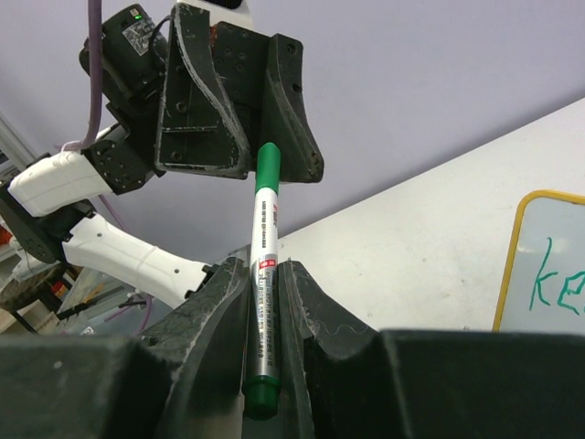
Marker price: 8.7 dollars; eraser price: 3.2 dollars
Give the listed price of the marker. The marker is listed at 8.7 dollars.
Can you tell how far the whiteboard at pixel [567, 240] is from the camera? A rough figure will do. I'd say 31 cm.
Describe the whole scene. Two robot grippers meet at a green and white marker, with one at the bottom of the view and the other on a black and white arm at the upper left. A pale table stretches behind them, and a board with a yellow-orange edge and green handwriting is partly visible on the right.
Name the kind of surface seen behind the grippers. A pale, whitish table
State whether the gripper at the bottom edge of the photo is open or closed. Nearly closed, gripping something
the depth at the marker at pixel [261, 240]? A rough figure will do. The camera is 15 cm from the marker at pixel [261, 240].
